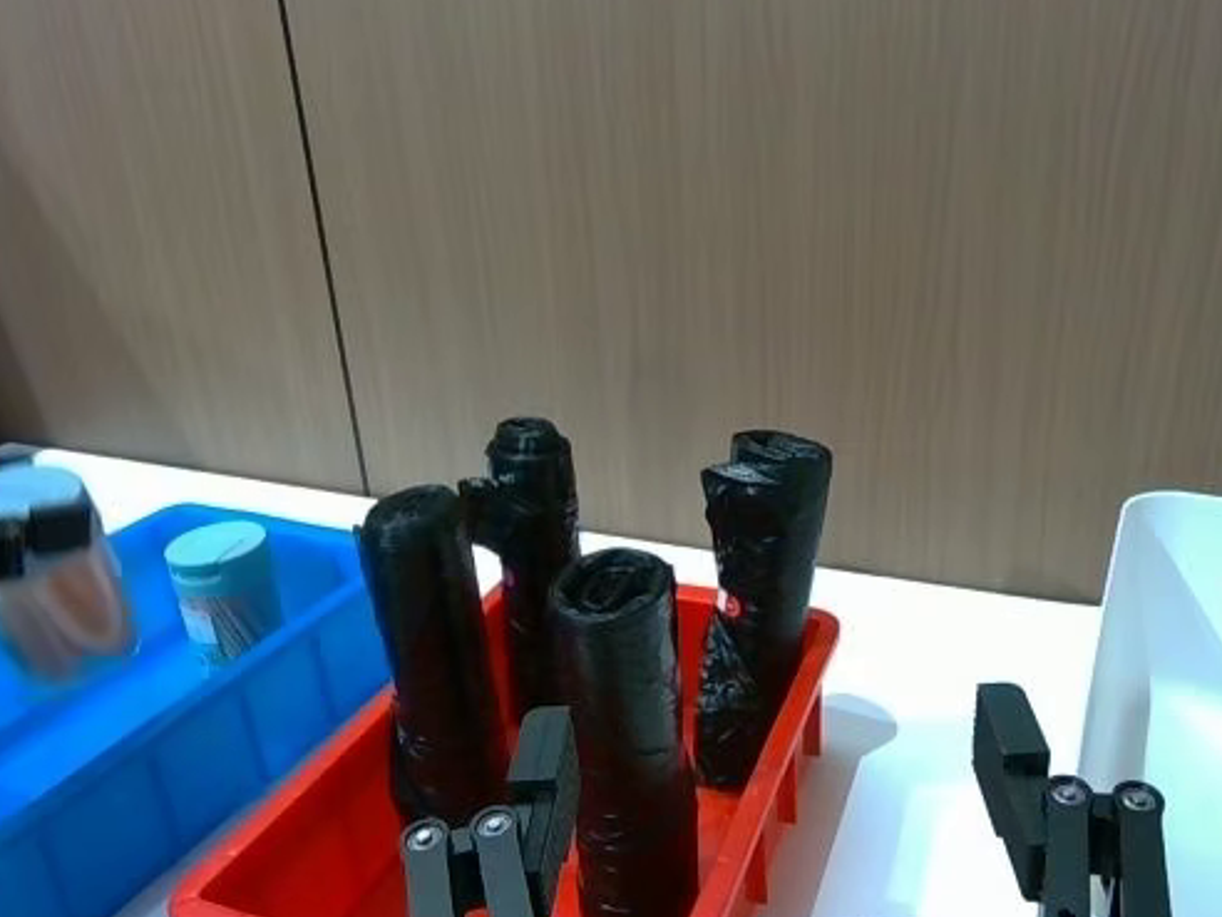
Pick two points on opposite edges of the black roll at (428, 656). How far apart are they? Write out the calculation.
Physical size ≈ 3.6 cm
Edge pixels: (391, 661), (485, 649)
Size in the image = sqrt((485 - 391)^2 + (661 - 649)^2) = 95 px
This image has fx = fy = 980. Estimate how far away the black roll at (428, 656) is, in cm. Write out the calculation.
Depth = focal length * physical size / size in the image = 980 * 3.6 / 95 = 37.1 cm
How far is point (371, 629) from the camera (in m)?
0.52
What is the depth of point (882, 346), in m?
0.60
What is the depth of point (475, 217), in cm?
65.3
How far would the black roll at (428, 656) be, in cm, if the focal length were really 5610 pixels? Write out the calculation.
Depth = focal length * physical size / size in the image = 5610 * 3.6 / 95 = 212.6 cm
